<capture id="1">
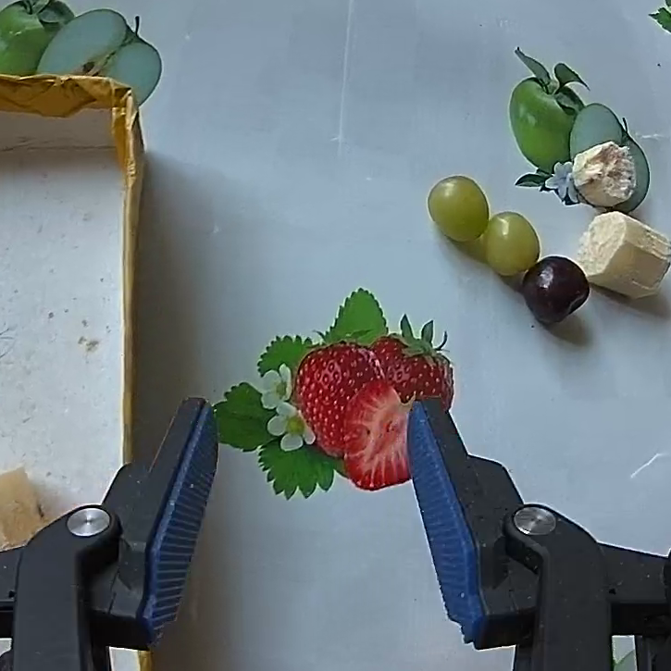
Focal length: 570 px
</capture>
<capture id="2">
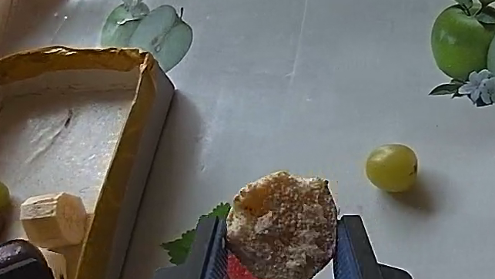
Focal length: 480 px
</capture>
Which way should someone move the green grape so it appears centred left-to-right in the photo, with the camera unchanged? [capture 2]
left
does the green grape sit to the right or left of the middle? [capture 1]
right
